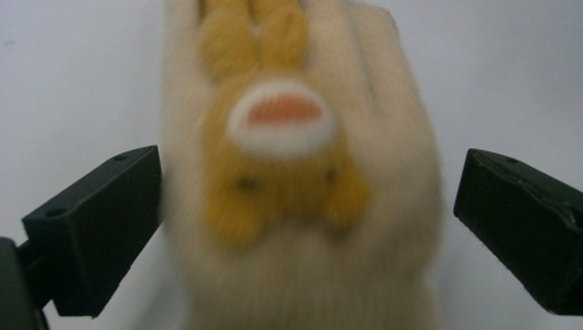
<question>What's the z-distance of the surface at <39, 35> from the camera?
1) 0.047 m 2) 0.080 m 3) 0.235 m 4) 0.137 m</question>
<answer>4</answer>
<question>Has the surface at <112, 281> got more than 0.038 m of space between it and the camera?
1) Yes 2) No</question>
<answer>1</answer>
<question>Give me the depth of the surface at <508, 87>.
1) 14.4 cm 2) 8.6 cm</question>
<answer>1</answer>
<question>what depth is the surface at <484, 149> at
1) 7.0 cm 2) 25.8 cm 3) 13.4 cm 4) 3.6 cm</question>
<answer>3</answer>
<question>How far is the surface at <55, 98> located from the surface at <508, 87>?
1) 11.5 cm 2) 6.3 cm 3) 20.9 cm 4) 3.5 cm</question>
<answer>3</answer>
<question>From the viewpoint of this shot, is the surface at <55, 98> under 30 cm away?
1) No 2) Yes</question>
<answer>2</answer>
